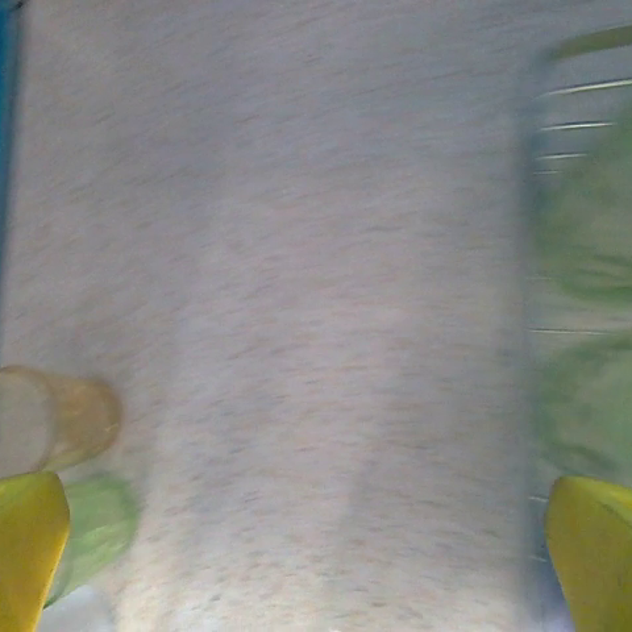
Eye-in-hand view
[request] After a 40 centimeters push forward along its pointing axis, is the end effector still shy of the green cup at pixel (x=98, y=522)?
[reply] no
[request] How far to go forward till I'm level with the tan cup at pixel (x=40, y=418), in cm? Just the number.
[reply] 18.0
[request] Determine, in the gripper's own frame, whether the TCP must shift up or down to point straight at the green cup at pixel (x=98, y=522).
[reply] down
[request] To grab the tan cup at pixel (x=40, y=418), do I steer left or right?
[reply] left
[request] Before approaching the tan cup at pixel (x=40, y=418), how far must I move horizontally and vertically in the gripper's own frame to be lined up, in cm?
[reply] 16.2 left / 12.6 down
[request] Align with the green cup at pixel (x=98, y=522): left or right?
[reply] left
